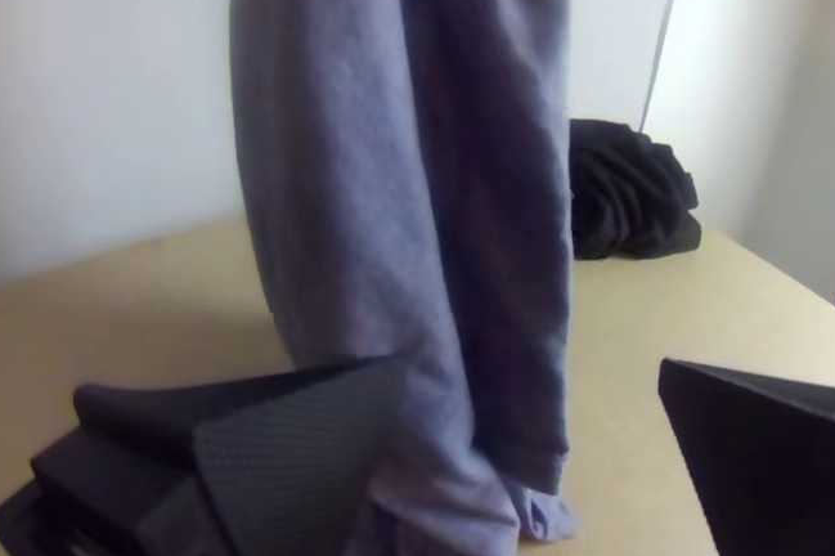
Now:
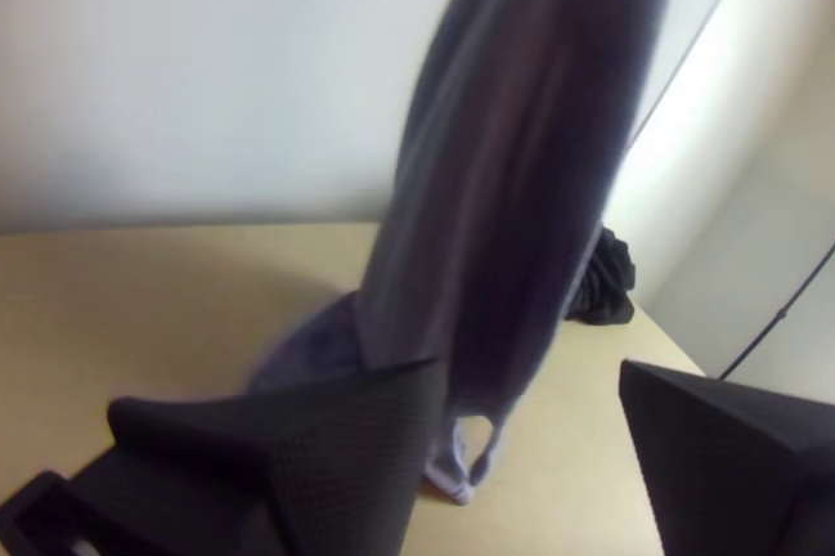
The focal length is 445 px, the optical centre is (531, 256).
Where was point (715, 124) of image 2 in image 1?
[747, 12]
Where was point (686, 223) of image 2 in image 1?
[755, 138]
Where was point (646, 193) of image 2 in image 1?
[697, 109]
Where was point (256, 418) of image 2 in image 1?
on the gripper
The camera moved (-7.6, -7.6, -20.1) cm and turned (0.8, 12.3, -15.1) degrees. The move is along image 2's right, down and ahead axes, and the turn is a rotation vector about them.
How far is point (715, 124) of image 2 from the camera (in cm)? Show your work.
Same point in image 1: (747, 12)
Lens distortion: too large to triangulate
Depth by eye ~ 132.1 cm
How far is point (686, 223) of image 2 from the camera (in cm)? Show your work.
Same point in image 1: (755, 138)
Lens distortion: too large to triangulate
Depth by eye ~ 170.7 cm
